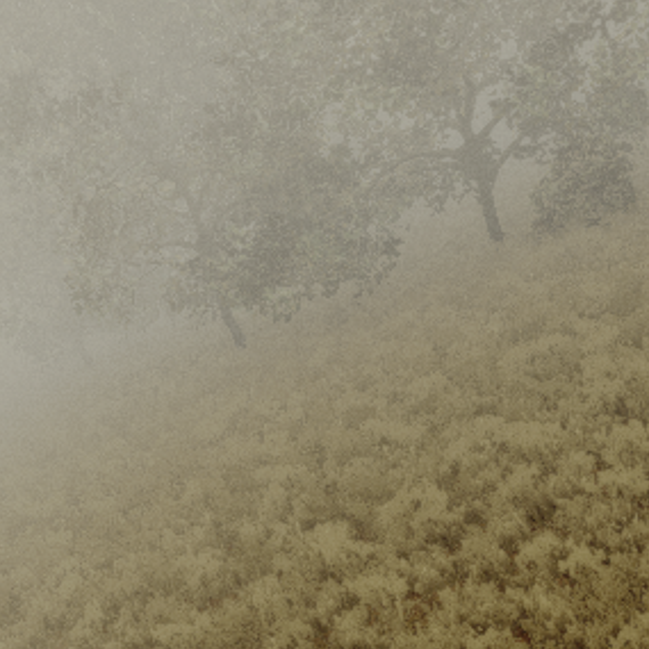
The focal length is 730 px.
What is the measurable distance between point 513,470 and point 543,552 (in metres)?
1.98

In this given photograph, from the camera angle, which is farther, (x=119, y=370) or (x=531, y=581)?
(x=119, y=370)

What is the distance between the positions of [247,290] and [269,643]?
1536 centimetres

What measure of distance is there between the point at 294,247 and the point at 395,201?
198 inches

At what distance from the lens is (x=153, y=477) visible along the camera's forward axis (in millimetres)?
14314

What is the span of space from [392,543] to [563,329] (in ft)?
23.7

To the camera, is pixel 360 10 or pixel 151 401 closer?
pixel 360 10

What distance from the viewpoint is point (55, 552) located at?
11.9 meters

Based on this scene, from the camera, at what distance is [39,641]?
31.5 feet

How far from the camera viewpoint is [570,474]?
8704mm

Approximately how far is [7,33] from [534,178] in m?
25.9

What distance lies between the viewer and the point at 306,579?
8.98m

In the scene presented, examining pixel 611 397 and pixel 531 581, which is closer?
pixel 531 581

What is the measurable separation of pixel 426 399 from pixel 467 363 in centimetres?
111

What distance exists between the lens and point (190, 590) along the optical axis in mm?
9063

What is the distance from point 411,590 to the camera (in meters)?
7.98

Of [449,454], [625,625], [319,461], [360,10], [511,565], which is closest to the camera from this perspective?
[625,625]

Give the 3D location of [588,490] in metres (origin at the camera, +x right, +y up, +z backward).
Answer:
(2.60, -1.75, -7.99)

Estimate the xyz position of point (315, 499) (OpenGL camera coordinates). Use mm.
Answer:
(-162, -2414, -9898)

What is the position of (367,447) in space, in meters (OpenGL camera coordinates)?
(0.61, -1.98, -11.72)

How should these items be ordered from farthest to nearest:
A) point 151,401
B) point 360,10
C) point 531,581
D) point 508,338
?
1. point 151,401
2. point 360,10
3. point 508,338
4. point 531,581

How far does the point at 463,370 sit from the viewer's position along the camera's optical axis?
13.3 m

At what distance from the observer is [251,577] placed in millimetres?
9074
